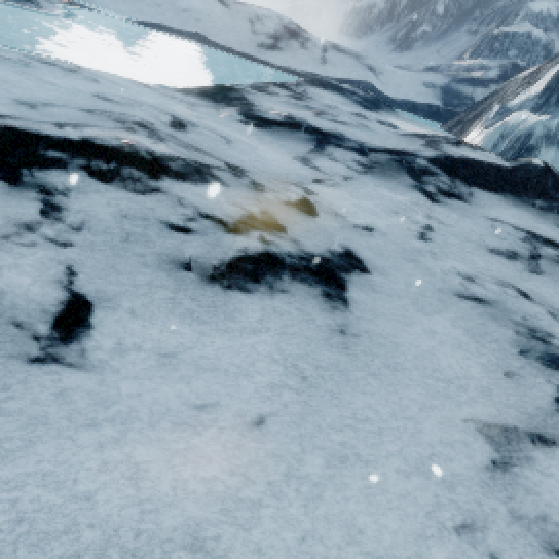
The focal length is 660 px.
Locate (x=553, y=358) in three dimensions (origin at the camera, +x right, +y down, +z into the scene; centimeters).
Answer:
(282, 84, 694)

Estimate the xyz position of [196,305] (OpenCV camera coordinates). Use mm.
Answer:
(-693, 223, 5345)

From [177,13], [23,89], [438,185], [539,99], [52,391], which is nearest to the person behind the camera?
[52,391]

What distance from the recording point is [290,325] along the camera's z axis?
569cm

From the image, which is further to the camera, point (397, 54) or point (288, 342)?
point (397, 54)

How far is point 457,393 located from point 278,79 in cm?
3247

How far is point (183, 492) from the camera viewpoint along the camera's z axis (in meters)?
3.36

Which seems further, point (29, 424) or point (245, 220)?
point (245, 220)

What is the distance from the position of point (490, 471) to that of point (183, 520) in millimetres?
2356

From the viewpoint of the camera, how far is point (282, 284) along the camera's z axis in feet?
20.8

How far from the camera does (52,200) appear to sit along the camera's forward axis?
237 inches

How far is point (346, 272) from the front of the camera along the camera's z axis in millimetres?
7457

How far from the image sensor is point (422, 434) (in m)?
4.79

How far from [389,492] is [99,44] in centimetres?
2430

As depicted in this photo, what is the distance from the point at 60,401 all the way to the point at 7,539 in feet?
3.35

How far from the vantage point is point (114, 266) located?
5331 millimetres

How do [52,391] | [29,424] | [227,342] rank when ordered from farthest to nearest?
[227,342]
[52,391]
[29,424]

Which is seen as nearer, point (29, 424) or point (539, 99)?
point (29, 424)

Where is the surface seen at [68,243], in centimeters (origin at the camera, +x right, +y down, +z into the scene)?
(-175, -28, 537)

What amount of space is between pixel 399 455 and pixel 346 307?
2.37 meters

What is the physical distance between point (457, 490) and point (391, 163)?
32.8 feet

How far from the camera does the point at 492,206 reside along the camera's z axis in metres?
13.0

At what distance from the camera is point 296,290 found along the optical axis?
6374 millimetres
